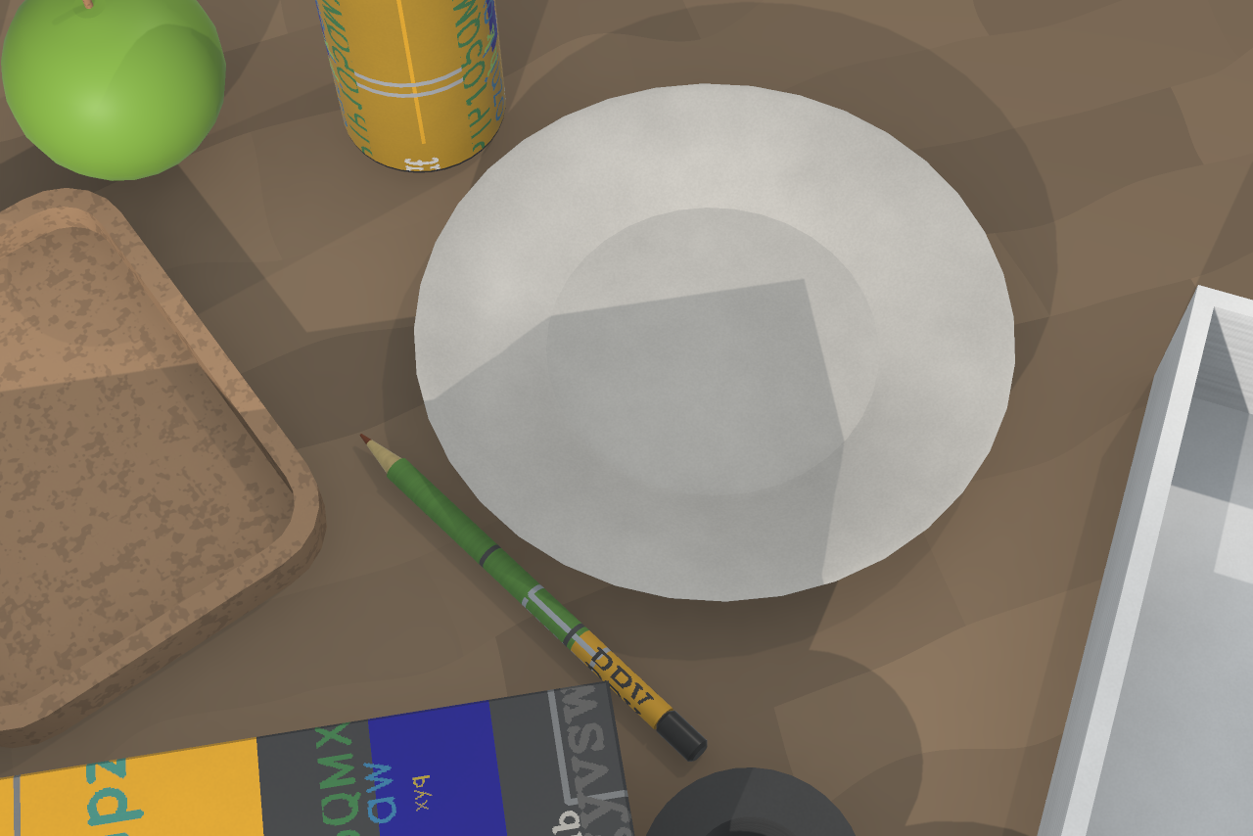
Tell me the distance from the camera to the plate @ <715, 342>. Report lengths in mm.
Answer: 569mm
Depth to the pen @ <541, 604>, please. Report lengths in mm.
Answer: 525mm
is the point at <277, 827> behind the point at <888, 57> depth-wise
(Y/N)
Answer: N
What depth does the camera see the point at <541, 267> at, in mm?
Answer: 578mm
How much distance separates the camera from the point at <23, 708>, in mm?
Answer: 506mm
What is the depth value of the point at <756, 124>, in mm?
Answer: 594mm
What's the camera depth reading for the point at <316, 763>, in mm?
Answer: 444mm
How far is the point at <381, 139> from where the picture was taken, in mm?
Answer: 587mm
